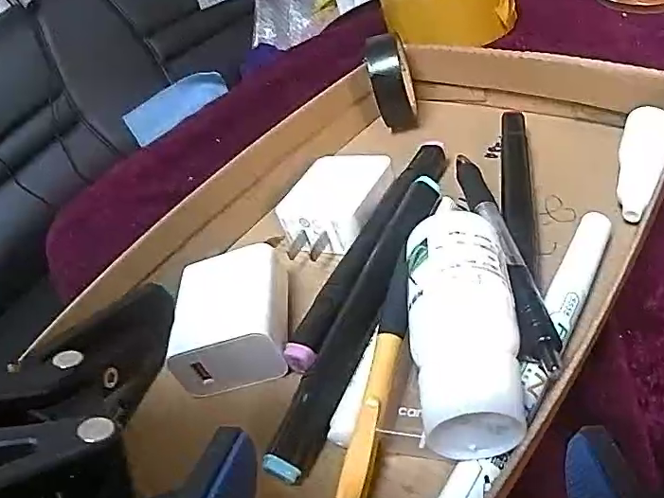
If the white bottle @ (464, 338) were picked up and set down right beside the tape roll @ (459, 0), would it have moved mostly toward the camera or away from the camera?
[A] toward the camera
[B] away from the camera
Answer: [B] away from the camera
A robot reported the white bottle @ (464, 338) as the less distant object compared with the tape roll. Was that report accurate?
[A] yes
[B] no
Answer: [A] yes
